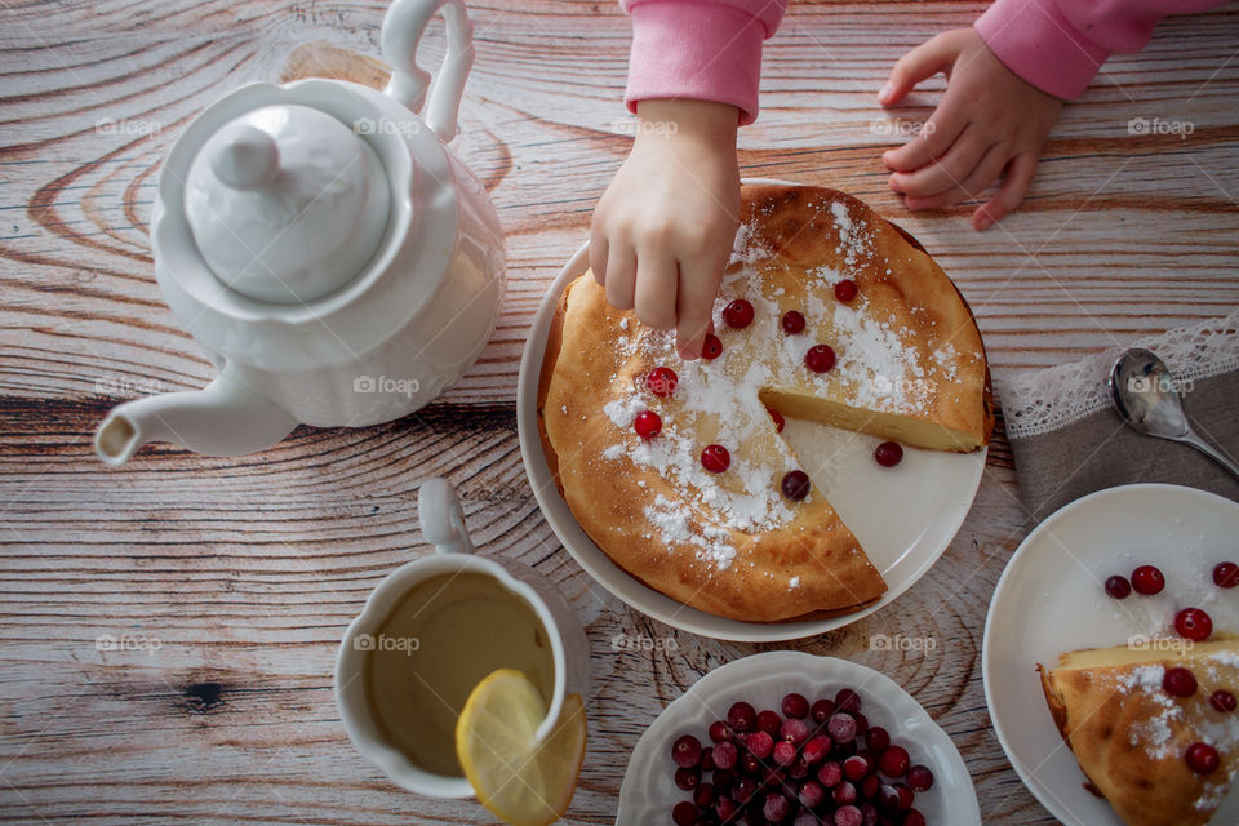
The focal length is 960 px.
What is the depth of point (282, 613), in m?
0.536
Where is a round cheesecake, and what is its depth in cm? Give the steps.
Position in the image: (718, 411)
Edge pixels: (598, 542), (935, 263)
Span in the image = √((935 - 598)² + (542 - 263)²) = 438 px
Physical span ≈ 22.4 cm
Distance from the camera = focal length · physical span / span in the image = 960 · 22.4 / 438 = 49.1 cm
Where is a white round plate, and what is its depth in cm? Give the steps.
Position in the image: (846, 478)
Edge pixels: (520, 451), (954, 536)
Span in the image = √((954 - 520)² + (536 - 451)²) = 442 px
Physical span ≈ 23.0 cm
Distance from the camera = focal length · physical span / span in the image = 960 · 23.0 / 442 = 50.0 cm
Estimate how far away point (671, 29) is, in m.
0.460
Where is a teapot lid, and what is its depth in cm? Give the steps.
Position in the image: (285, 204)
Edge pixels: (185, 186), (386, 220)
Span in the image = √((386 - 185)² + (220 - 186)²) = 204 px
Physical span ≈ 7.8 cm
Distance from the camera = focal length · physical span / span in the image = 960 · 7.8 / 204 = 36.7 cm
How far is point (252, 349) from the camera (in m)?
0.390
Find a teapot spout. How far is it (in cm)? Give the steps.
Position in the image: (195, 423)
Edge pixels: (94, 434), (296, 421)
Span in the image = √((296 - 94)² + (434 - 421)²) = 202 px
Physical span ≈ 8.3 cm
Distance from the camera = focal length · physical span / span in the image = 960 · 8.3 / 202 = 39.4 cm
